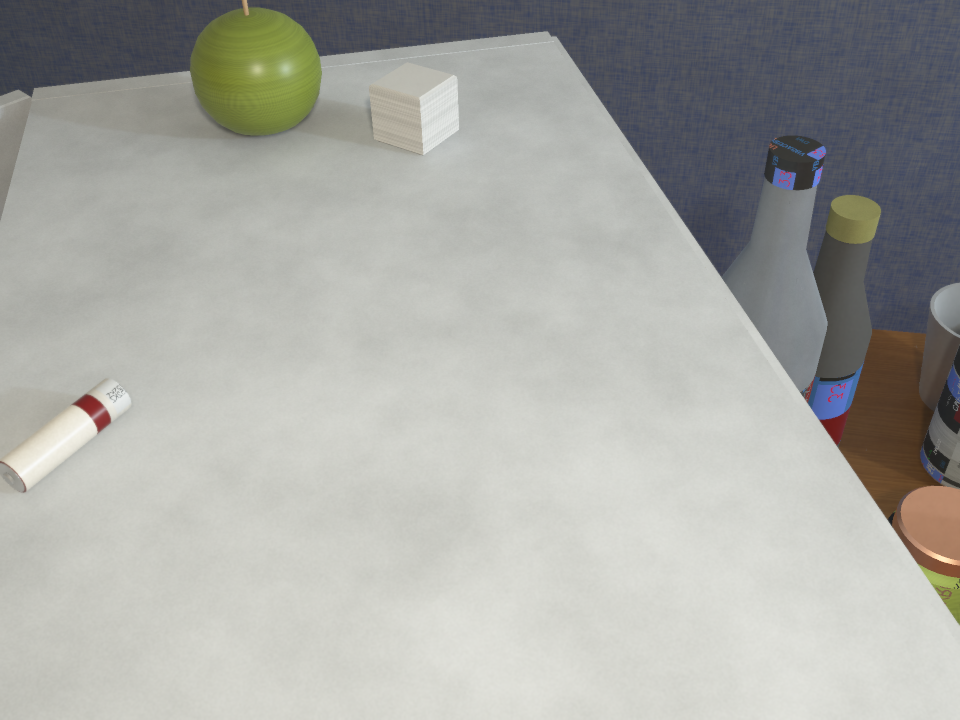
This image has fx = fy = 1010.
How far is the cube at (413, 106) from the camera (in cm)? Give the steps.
True size ≈ 4.8 cm
Edge pixels: (412, 64), (415, 152)
Apparent size = √((415 − 412)² + (152 − 64)²) = 88 px
Distance = focal length × true size ÷ apparent size = 1010 × 4.8 ÷ 88 = 55.1 cm
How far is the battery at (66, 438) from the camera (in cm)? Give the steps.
True size ≈ 1.4 cm
Edge pixels: (52, 419), (76, 450)
Apparent size = √((76 − 52)² + (450 − 419)²) = 39 px
Distance = focal length × true size ÷ apparent size = 1010 × 1.4 ÷ 39 = 36.3 cm
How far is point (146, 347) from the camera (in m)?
0.415
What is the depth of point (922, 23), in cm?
103.9
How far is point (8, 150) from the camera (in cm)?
60.0
